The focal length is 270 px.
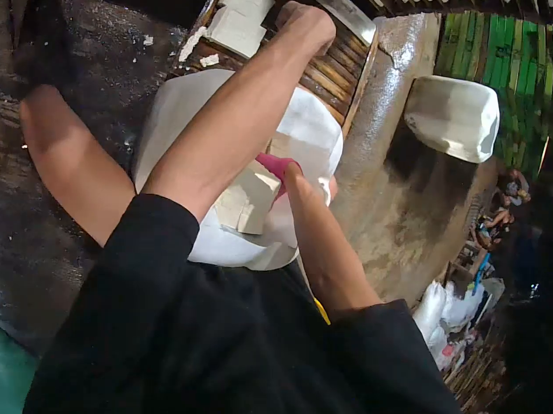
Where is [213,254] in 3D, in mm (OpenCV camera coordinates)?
(-79, 61, 334)

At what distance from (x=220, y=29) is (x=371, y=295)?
61.3 centimetres

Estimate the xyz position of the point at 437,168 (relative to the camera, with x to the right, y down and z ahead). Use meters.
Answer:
(1.058, -0.233, 1.522)

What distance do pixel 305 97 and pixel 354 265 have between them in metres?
0.236

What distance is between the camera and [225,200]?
1.773 feet

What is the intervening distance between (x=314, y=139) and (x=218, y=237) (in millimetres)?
189

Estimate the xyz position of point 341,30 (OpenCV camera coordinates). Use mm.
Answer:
(234, -570, 734)

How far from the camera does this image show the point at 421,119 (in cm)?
100.2

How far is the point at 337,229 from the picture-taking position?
33.7 cm

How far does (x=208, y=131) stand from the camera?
0.723 ft

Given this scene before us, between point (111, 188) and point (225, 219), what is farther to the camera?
point (225, 219)

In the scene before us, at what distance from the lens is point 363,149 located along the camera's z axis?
0.975m

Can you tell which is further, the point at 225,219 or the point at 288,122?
the point at 225,219

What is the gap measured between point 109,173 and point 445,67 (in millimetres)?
1526

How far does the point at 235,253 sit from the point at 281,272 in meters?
0.125

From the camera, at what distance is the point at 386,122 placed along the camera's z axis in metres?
0.989

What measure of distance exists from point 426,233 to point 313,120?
1738 mm

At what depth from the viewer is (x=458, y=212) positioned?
2035mm

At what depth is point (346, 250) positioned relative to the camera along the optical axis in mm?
308

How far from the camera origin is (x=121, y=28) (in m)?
0.457
